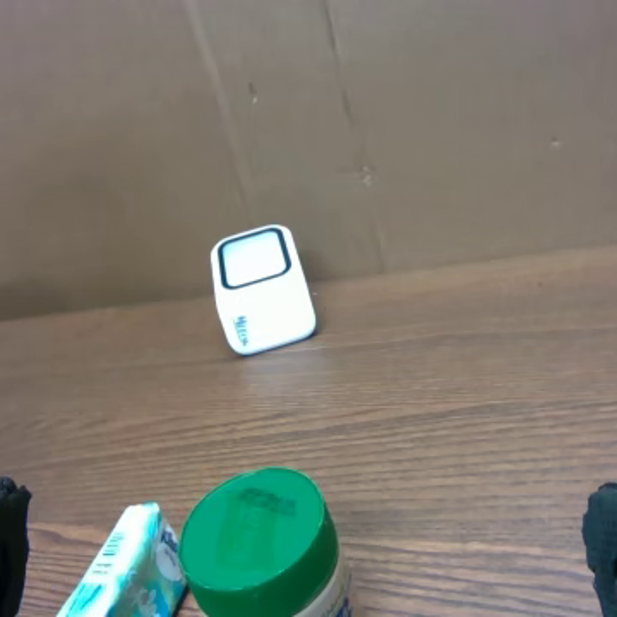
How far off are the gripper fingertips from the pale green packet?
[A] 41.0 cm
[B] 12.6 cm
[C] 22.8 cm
C
